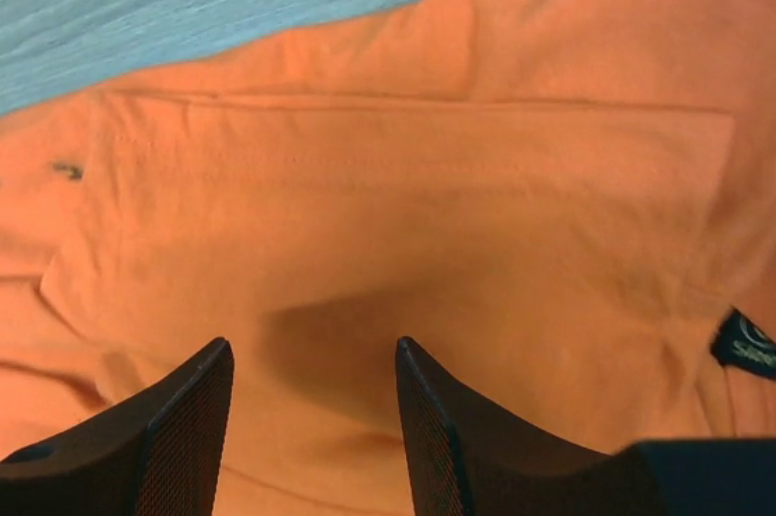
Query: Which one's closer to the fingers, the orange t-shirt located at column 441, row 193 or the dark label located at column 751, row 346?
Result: the orange t-shirt
